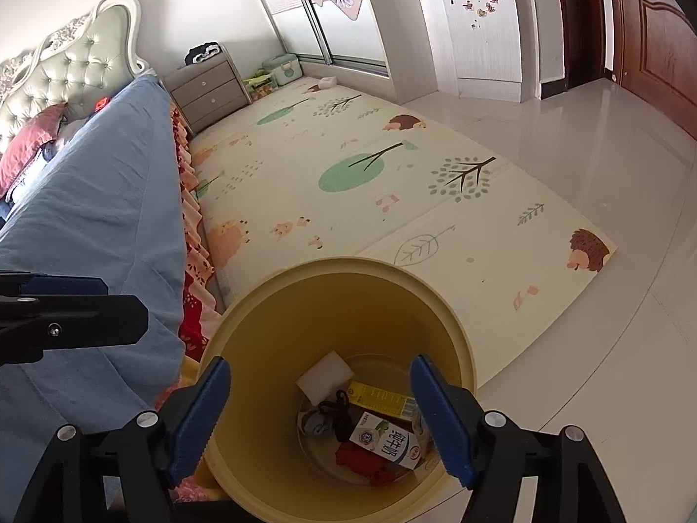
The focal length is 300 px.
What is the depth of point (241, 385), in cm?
36.2
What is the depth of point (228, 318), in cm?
34.4
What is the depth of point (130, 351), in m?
0.252
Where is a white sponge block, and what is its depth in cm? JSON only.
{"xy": [324, 376], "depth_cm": 46.8}
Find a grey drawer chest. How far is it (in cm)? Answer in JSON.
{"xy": [207, 91], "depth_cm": 145.2}
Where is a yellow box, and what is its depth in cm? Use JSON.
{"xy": [381, 398], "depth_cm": 44.2}
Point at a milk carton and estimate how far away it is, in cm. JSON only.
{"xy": [385, 442], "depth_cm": 40.3}
